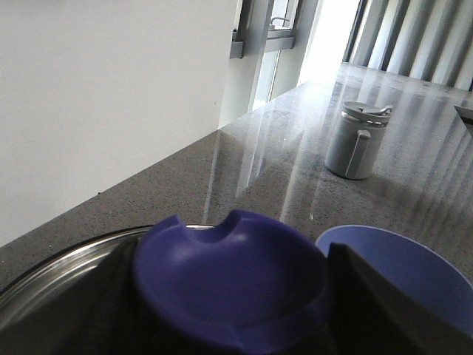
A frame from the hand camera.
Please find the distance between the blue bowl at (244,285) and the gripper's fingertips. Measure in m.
0.016 m

